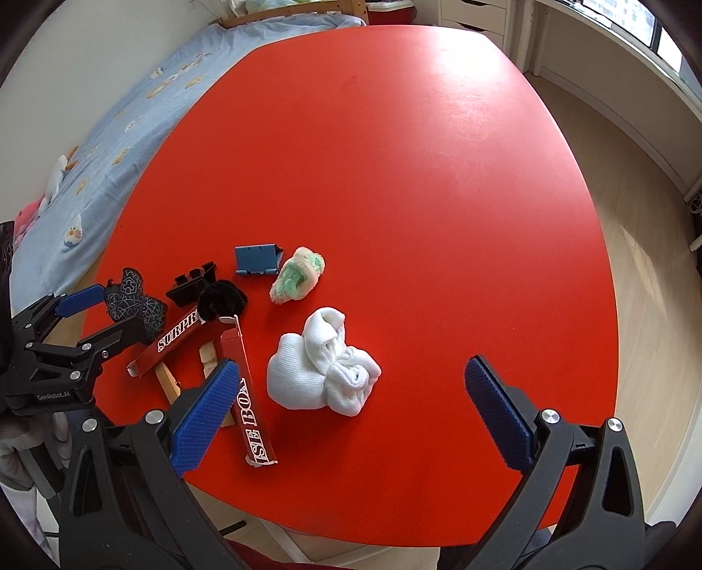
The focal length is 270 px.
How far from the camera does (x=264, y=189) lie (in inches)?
8.35

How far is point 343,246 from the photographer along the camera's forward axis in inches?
7.03

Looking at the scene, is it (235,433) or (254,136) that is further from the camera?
(254,136)

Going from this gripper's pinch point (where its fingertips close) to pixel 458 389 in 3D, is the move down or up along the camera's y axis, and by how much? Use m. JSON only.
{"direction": "down", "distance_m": 0.022}

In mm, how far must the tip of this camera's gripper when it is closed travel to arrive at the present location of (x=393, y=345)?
31

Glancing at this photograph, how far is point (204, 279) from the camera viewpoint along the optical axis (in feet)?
0.57

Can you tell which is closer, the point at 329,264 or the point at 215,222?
the point at 329,264

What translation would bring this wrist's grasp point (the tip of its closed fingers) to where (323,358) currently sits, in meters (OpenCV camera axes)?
(-0.013, -0.004, -0.013)

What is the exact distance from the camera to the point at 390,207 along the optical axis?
0.603 feet

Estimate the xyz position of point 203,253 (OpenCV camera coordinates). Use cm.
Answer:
(-12.1, -2.6, 19.9)

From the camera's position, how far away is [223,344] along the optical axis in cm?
15.0

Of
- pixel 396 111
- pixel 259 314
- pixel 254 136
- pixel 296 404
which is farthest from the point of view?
pixel 254 136

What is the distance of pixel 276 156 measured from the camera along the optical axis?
22.7cm

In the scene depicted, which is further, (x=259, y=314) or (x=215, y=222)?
(x=215, y=222)

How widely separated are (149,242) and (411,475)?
303 millimetres

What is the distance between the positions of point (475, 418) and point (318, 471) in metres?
0.09

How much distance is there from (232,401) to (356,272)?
0.11 metres

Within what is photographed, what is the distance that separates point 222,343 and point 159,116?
76.6cm

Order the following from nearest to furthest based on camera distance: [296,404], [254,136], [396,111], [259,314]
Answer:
[296,404], [259,314], [396,111], [254,136]

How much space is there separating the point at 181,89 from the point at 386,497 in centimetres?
106.6

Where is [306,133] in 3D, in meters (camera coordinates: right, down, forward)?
(-0.043, -0.148, 0.233)

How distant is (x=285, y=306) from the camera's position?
16.9 cm

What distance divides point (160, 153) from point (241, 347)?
13.68 inches

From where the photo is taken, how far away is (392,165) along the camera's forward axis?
0.650ft

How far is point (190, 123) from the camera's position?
30.6 centimetres

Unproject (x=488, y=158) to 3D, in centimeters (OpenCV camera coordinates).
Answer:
(11.5, -10.6, 18.7)

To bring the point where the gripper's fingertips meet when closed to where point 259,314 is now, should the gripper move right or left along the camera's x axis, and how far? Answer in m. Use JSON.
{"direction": "left", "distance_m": 0.061}
